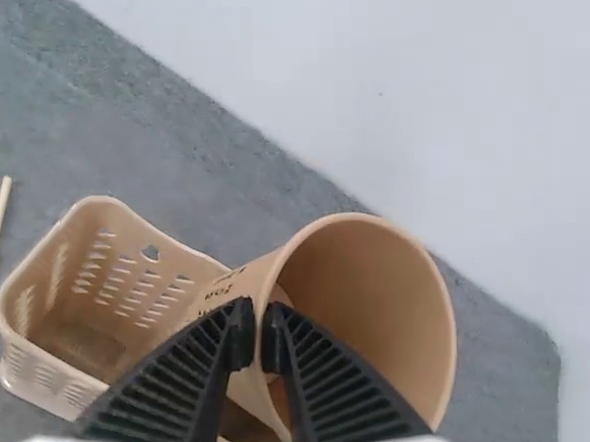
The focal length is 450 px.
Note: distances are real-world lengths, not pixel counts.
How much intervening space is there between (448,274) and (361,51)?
29.1 cm

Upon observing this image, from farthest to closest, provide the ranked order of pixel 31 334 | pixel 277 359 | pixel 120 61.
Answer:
1. pixel 120 61
2. pixel 31 334
3. pixel 277 359

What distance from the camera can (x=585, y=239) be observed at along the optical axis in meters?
0.497

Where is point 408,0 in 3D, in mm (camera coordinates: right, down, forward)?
(90, -175, 366)

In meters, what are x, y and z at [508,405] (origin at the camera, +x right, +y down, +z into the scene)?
(0.238, 0.206, 0.508)

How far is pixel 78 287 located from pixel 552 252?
492 millimetres

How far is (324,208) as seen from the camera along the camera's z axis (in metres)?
0.506

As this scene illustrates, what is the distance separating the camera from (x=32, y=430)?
293 mm

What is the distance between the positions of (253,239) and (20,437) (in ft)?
0.772

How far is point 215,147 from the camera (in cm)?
47.0

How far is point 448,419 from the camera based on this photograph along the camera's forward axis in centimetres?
45.9

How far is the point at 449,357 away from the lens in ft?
0.527

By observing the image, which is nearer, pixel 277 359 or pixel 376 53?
pixel 277 359

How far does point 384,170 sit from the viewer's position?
505 millimetres

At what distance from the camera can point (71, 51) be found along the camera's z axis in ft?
1.440

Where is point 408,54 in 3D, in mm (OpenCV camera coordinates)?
(99, -145, 399)

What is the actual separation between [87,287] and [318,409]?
0.846ft

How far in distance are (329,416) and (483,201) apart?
45.9 centimetres

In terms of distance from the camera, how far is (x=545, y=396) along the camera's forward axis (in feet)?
1.783

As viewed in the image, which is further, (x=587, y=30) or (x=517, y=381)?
(x=517, y=381)

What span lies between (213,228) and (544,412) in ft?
1.439

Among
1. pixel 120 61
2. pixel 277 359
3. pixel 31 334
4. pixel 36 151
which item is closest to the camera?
pixel 277 359

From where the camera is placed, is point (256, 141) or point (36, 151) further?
point (256, 141)
